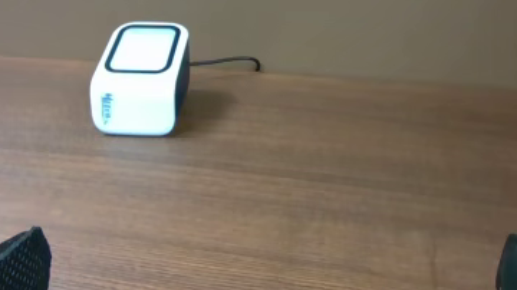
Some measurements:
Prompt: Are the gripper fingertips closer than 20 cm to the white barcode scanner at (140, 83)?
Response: no

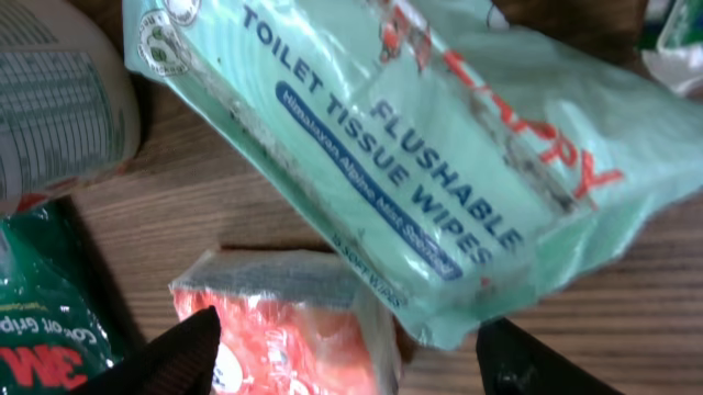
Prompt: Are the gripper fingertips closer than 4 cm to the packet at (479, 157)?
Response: no

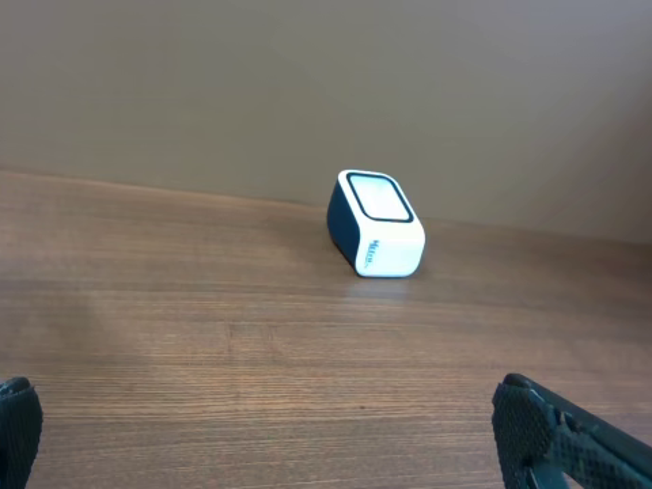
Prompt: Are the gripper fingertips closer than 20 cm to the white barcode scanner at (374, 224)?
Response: no

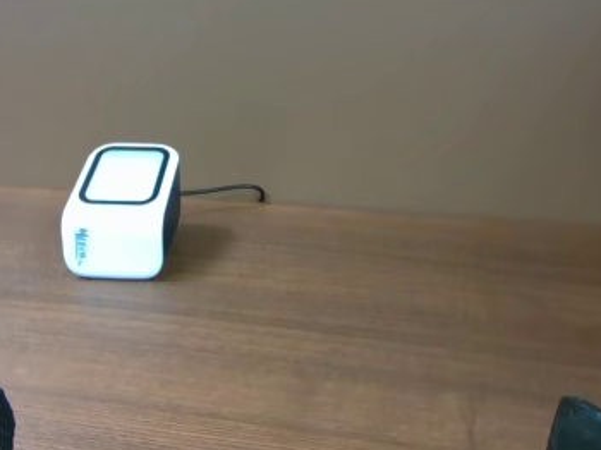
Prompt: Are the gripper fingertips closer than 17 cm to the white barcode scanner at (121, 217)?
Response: no

